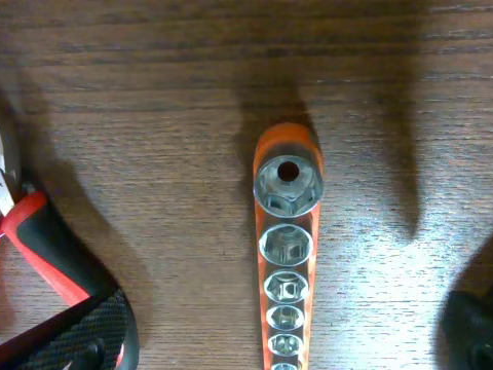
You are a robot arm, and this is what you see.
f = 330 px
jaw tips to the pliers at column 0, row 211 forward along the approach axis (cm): 1.2
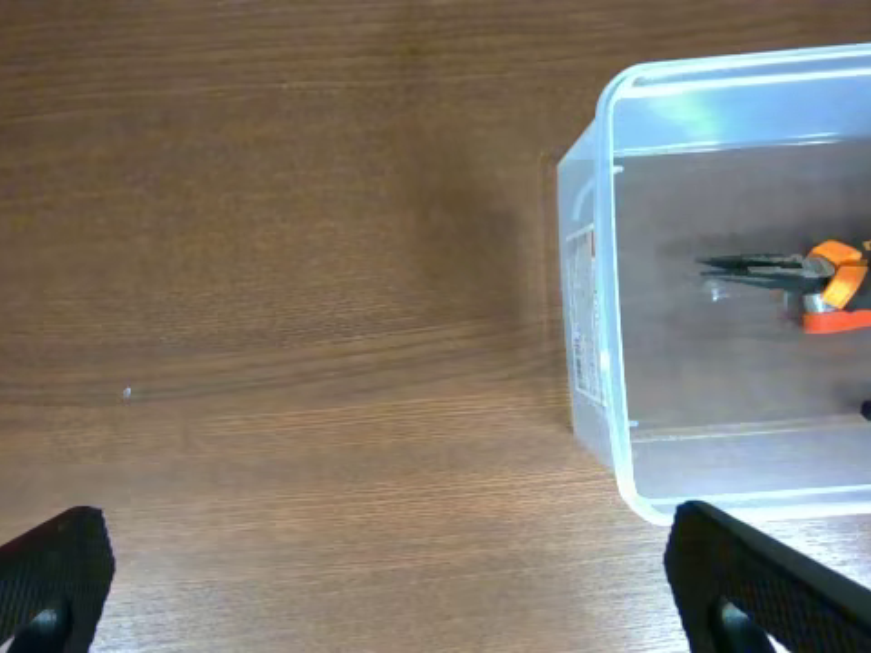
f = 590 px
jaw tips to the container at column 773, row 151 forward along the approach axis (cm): 26.8
